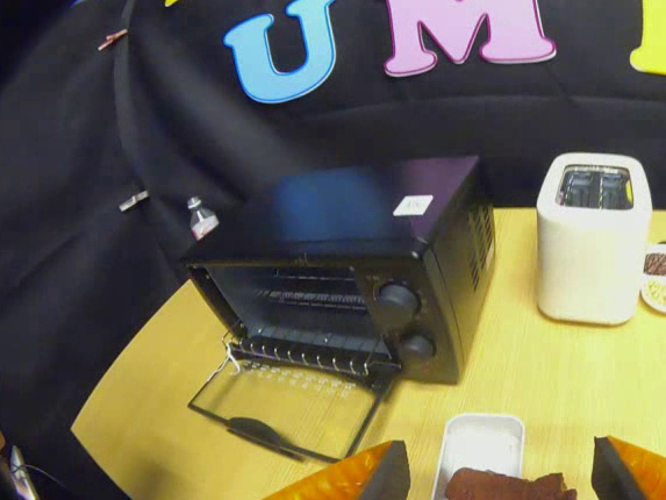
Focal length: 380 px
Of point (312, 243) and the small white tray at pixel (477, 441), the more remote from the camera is point (312, 243).
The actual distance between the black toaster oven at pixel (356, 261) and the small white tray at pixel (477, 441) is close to 7.8 inches.
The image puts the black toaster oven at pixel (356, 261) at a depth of 12.1 inches.
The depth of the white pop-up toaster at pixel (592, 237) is 11.6 inches.
